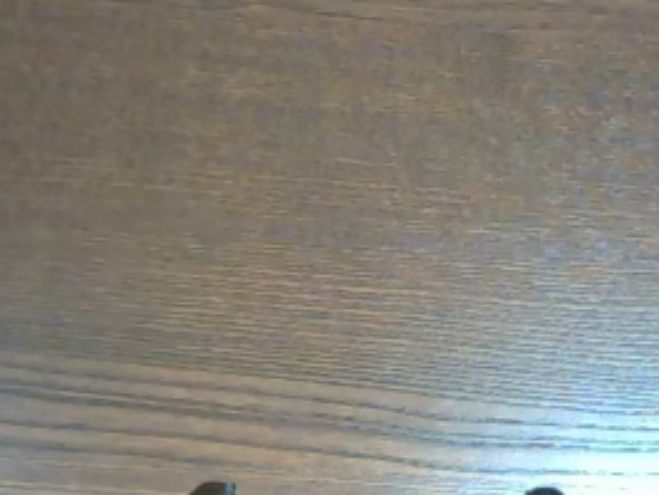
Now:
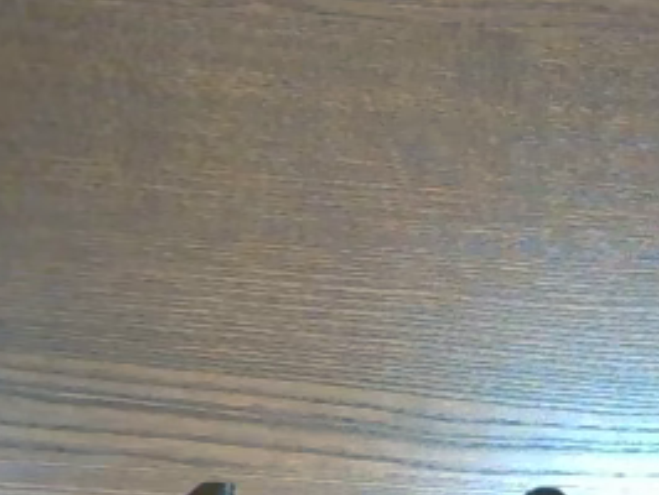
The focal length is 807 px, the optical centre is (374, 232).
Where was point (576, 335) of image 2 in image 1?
[574, 334]
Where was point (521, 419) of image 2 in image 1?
[521, 418]
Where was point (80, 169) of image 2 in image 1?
[82, 169]
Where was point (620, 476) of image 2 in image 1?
[619, 475]
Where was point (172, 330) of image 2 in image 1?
[173, 329]
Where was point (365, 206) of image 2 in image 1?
[365, 206]
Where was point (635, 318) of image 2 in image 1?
[633, 317]
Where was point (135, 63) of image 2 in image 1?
[136, 64]
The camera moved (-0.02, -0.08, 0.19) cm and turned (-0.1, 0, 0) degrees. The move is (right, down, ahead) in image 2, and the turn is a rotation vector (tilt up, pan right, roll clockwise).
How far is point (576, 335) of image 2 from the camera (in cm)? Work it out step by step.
Same point in image 1: (574, 334)
Lens distortion: small
With the camera's turn undone = (574, 334) rotated by (0.1, 0, 0) degrees = (574, 333)
Disparity in x = 574 − 576 = -2 px, too small to triangulate
Depth by eye ≈ 30.7 cm
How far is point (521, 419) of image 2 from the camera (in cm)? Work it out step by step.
Same point in image 1: (521, 418)
Lens distortion: small
With the camera's turn undone = (521, 418) rotated by (0.1, 0, 0) degrees = (521, 417)
Disparity in y = 417 − 419 = -2 px, too small to triangulate
Depth by eye ≈ 31.0 cm
